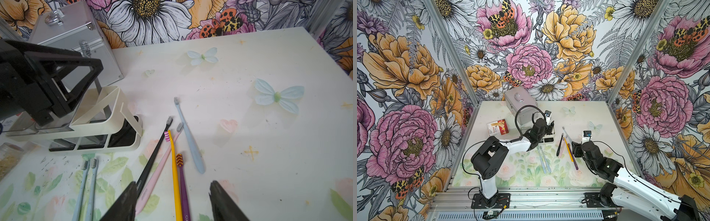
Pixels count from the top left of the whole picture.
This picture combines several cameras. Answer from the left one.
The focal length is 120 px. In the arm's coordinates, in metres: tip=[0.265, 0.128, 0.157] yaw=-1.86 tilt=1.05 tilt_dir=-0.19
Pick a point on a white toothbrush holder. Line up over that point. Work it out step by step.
White toothbrush holder: pixel (91, 125)
Spot straight below the gripper: (187, 195)
Gap right in the image ≈ -0.139 m
Gap up in the image ≈ 0.085 m
Image right, in the arm's axes = (cos(yaw), sin(yaw)) = (cos(-1.86), sin(-1.86)) = (-0.285, -0.958)
Image up, in the arm's axes = (-sin(yaw), cos(yaw)) = (0.958, -0.285)
Move = gap right × image right + gap up × image up = -0.139 × (-0.285, -0.958) + 0.085 × (0.958, -0.285) = (0.121, 0.109) m
Target = tip + move = (0.265, 0.128) + (0.121, 0.109) = (0.386, 0.237) m
Distance to move = √(0.121² + 0.109²) = 0.163 m
Lined up before moving (within 0.02 m)? 0.163 ≥ 0.02, so no
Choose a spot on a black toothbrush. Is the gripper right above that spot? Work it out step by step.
Black toothbrush: pixel (151, 161)
Spot straight below the gripper: (187, 195)
Gap right in the image ≈ -0.073 m
Gap up in the image ≈ 0.056 m
Image right, in the arm's axes = (cos(yaw), sin(yaw)) = (cos(-1.86), sin(-1.86)) = (-0.285, -0.958)
Image up, in the arm's axes = (-sin(yaw), cos(yaw)) = (0.958, -0.285)
Move = gap right × image right + gap up × image up = -0.073 × (-0.285, -0.958) + 0.056 × (0.958, -0.285) = (0.074, 0.054) m
Target = tip + move = (0.265, 0.128) + (0.074, 0.054) = (0.339, 0.182) m
Distance to move = √(0.074² + 0.054²) = 0.092 m
Lined up (within 0.02 m)? 0.092 ≥ 0.02, so no
